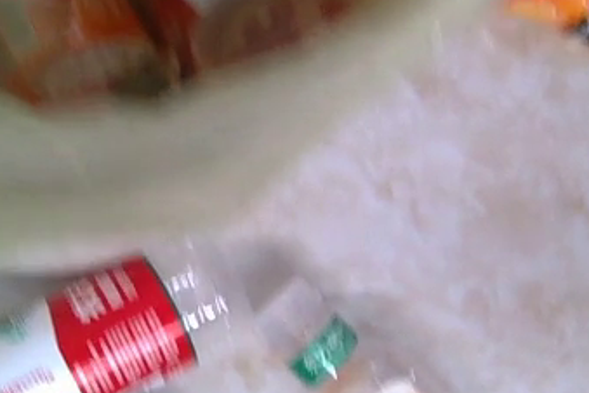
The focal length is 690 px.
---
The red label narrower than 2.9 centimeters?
no
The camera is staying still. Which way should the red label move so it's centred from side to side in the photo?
right
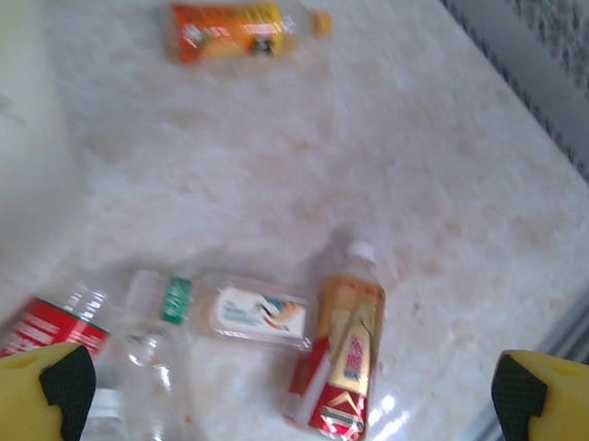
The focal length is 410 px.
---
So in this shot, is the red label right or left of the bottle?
left
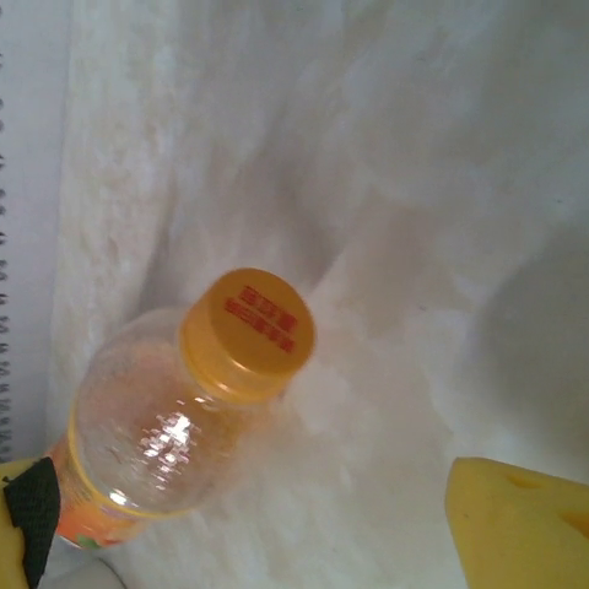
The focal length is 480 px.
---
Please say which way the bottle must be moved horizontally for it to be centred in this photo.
right
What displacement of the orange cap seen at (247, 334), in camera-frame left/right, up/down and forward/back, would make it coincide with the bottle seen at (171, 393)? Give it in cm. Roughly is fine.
left: 2 centimeters / down: 2 centimeters / forward: 2 centimeters
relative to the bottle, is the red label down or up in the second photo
down
